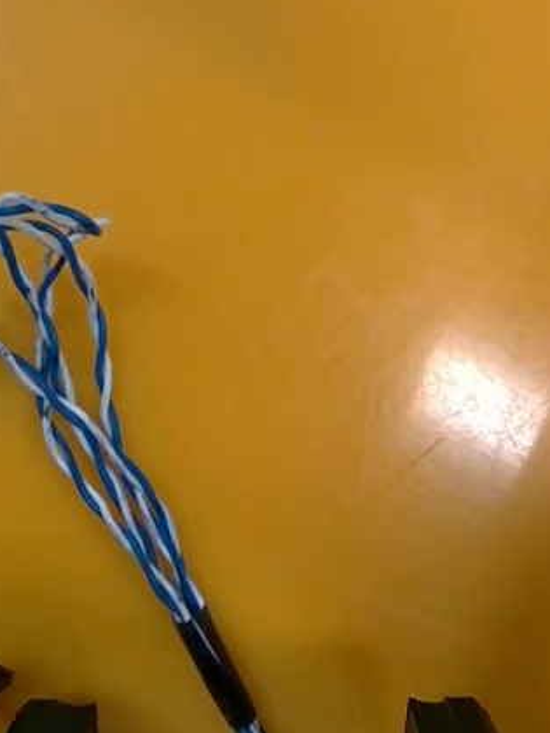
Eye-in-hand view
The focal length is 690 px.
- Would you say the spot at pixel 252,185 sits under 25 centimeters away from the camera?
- Yes.
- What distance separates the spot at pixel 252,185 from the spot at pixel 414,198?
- 26 millimeters.
